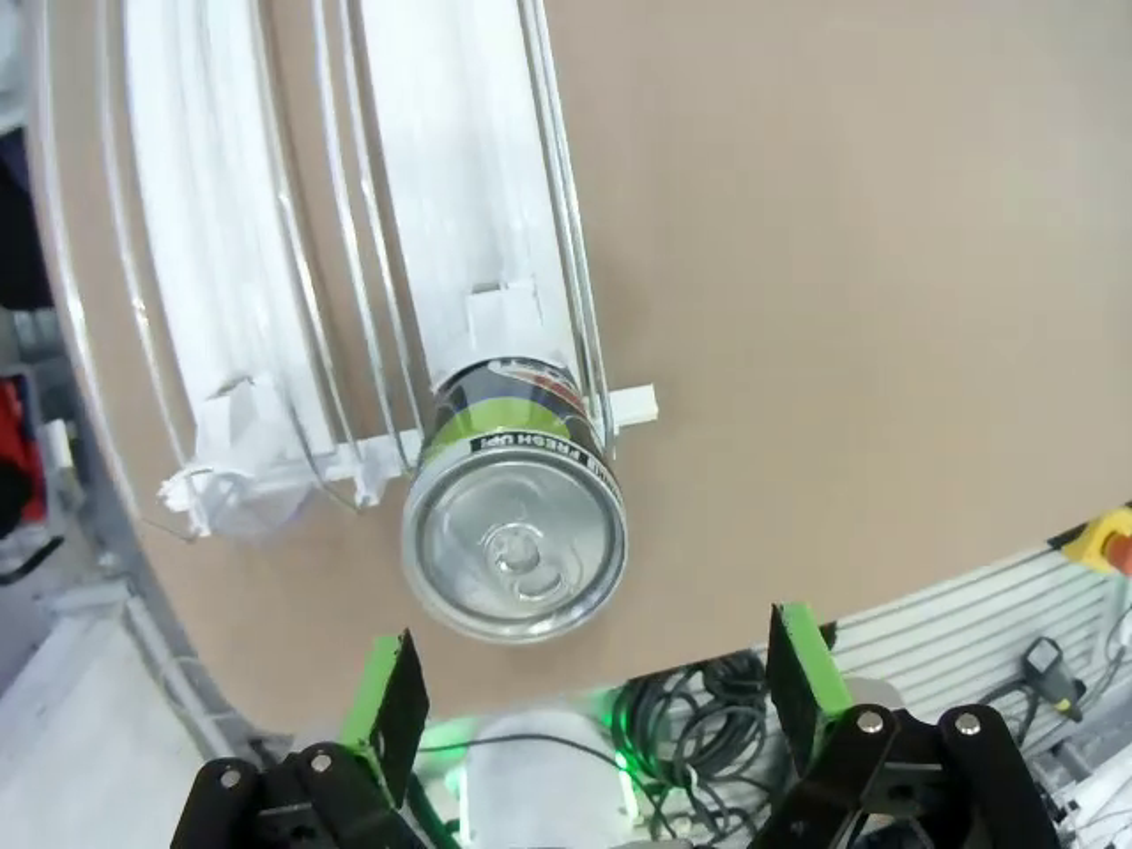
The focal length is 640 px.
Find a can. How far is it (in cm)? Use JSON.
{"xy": [513, 531], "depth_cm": 14.9}
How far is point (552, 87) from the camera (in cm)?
24.0
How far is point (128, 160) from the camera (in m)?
0.22
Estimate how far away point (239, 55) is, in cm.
21.2
